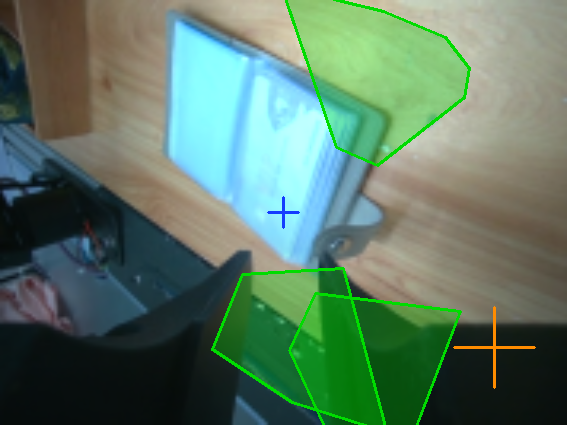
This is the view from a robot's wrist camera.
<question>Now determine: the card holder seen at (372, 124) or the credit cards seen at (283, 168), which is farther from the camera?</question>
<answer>The credit cards</answer>
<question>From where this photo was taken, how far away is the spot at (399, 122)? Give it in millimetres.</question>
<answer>About 164mm</answer>
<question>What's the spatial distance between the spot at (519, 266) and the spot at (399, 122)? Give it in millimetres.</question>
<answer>About 77mm</answer>
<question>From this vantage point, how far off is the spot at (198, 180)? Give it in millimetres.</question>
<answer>About 266mm</answer>
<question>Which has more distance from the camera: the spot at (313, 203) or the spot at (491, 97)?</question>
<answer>The spot at (313, 203)</answer>
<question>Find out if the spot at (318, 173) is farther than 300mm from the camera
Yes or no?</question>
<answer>No</answer>
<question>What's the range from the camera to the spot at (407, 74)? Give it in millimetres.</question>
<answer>About 155mm</answer>
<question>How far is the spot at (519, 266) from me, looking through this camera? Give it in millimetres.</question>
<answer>About 147mm</answer>
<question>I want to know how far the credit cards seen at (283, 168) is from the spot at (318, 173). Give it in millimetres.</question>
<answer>About 24mm</answer>
